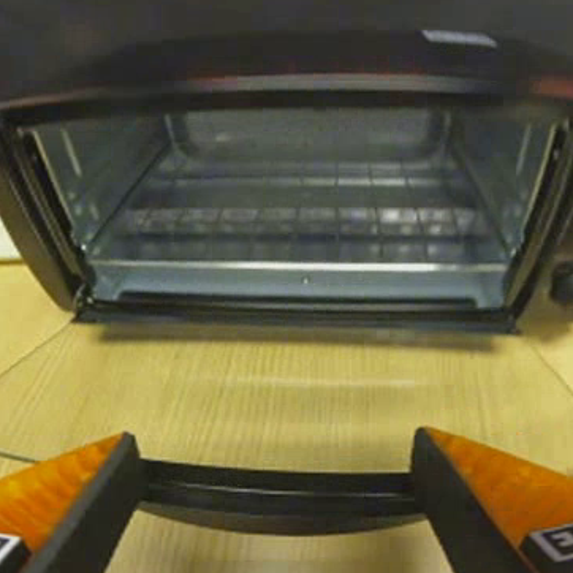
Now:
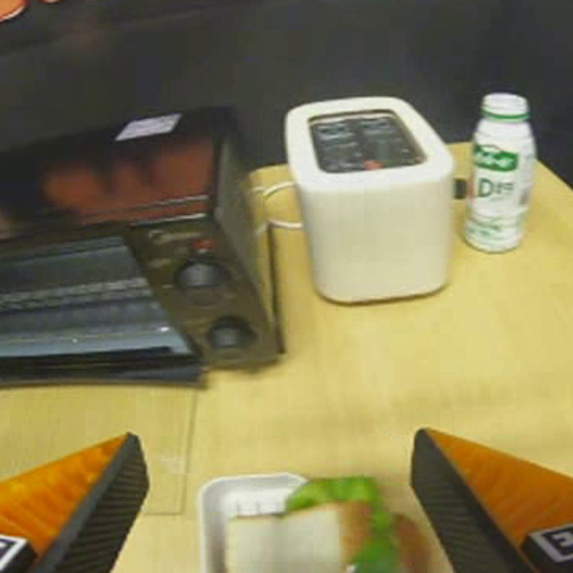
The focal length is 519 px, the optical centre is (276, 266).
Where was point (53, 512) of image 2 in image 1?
on the gripper
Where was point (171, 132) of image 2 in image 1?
[495, 46]
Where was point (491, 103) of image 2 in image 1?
out of view
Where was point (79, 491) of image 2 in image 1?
on the gripper
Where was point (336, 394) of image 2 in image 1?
out of view
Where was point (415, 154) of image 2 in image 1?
out of view
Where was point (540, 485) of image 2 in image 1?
on the gripper
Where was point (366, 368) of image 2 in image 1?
out of view
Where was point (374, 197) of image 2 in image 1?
out of view
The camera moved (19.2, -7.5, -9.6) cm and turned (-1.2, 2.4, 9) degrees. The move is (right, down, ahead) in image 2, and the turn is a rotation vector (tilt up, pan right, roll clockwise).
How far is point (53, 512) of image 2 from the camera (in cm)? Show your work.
In image 1: it moves with the camera, so can't triangulate
Estimated depth ≈ 9.7 cm
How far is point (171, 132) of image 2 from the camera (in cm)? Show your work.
In image 1: (495, 46)
Lens distortion: too large to triangulate
Estimated depth ≈ 41.0 cm
